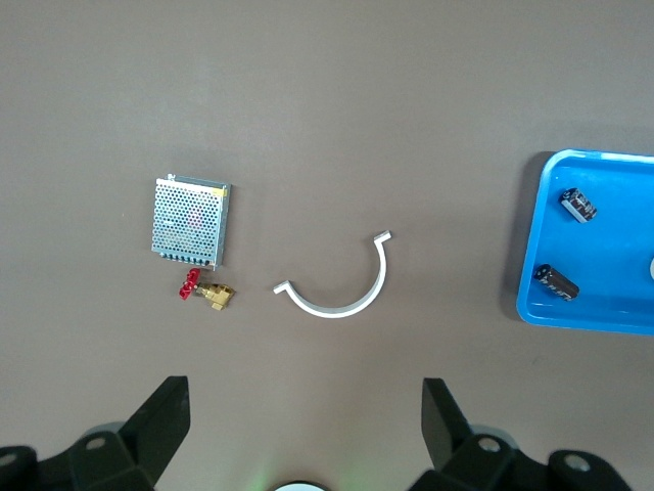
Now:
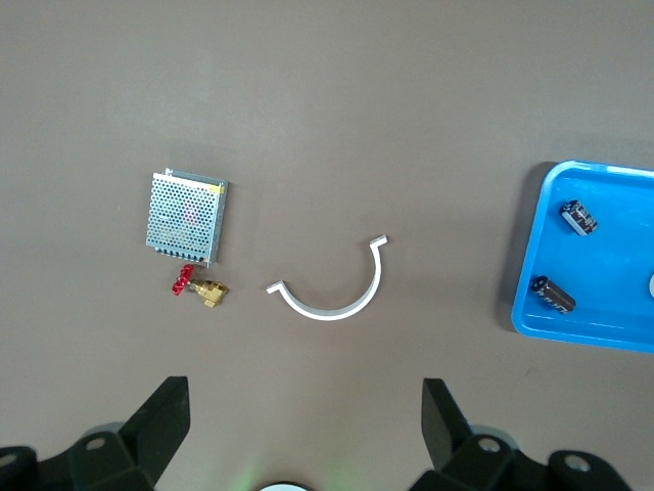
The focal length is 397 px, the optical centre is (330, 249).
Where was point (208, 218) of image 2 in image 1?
[213, 221]
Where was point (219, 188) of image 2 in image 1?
[222, 191]
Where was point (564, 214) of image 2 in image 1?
[564, 202]
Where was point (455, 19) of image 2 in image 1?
[448, 15]
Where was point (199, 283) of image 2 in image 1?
[206, 287]
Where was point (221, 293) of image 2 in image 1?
[228, 295]
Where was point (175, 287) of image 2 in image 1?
[182, 292]
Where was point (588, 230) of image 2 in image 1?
[588, 217]
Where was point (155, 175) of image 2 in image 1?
[158, 181]
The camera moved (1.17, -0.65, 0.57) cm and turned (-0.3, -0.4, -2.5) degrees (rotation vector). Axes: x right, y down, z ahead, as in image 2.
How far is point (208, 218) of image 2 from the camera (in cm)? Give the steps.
Same point in image 1: (213, 221)
Lens distortion: small
With the camera's turn undone = (213, 221) rotated by (0.3, 0.4, 2.5) degrees = (217, 214)
Parallax in x = 217 - 208 = 9 px, too small to triangulate
Depth ~ 57.6 cm
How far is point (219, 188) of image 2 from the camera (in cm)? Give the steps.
Same point in image 1: (222, 191)
Lens distortion: small
With the camera's turn undone = (222, 191) rotated by (0.3, 0.4, 2.5) degrees = (228, 184)
Parallax in x = 228 - 219 = 9 px, too small to triangulate
Depth ~ 56.4 cm
